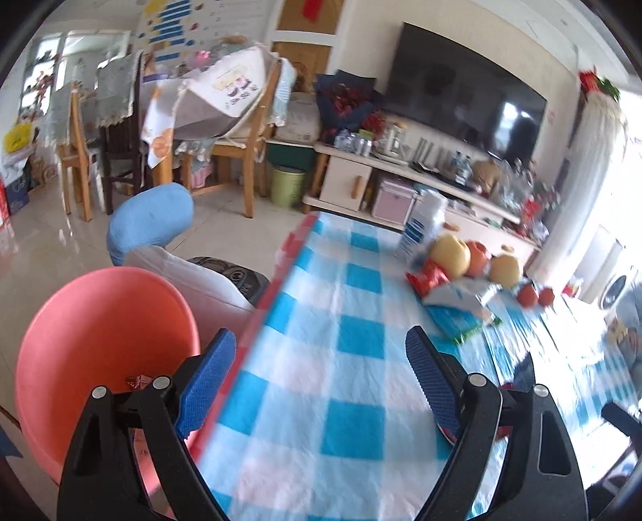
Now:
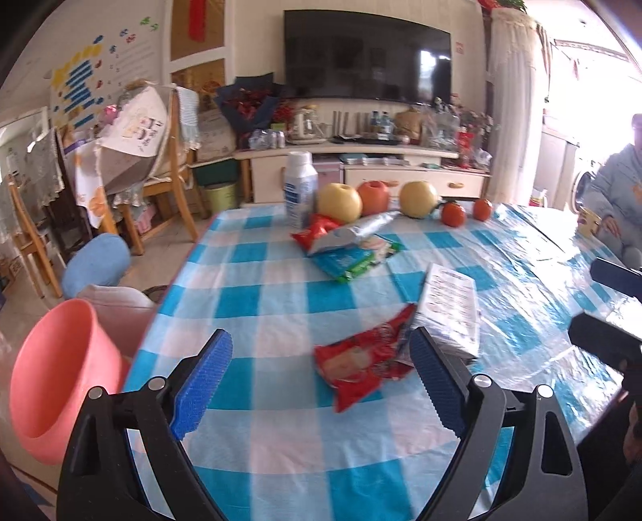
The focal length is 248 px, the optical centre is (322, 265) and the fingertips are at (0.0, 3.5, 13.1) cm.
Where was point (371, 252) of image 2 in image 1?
[480, 321]
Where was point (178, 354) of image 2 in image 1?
[297, 387]
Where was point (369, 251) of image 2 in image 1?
[479, 320]
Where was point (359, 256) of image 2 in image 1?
[472, 322]
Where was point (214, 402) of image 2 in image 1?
[342, 449]
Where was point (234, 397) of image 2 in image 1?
[366, 446]
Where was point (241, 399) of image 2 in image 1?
[373, 449]
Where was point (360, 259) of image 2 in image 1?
[472, 325]
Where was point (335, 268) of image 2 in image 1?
[450, 327]
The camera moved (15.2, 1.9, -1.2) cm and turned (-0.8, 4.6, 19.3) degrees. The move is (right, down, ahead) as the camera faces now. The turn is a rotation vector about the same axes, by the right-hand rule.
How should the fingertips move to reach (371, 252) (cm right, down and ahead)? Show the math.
In image 1: (480, 321)
Lens distortion: too large to triangulate
Depth by eye ≈ 32.6 cm
Right of the camera = (x - centre x) × depth / focal length = (371 - 322) × 32.6 / 248 = 6.4 cm
Down from the camera = (y - centre y) × depth / focal length = (252 - 265) × 32.6 / 248 = -1.7 cm
Offset = (right, down, depth) - fingertips = (6.4, -1.7, 32.6) - (0.0, 3.5, 13.1) = (6.4, -5.2, 19.5) cm
Is that point where the fingertips would close? no
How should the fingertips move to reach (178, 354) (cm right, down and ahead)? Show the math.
In image 1: (297, 387)
Lens distortion: too large to triangulate
Depth by eye ≈ 21.8 cm
Right of the camera ≈ -15.3 cm
Down from the camera ≈ 9.5 cm
Offset = (right, down, depth) - fingertips = (-15.3, 9.5, 21.8) - (0.0, 3.5, 13.1) = (-15.3, 6.0, 8.7) cm
Is that point where the fingertips would close? no
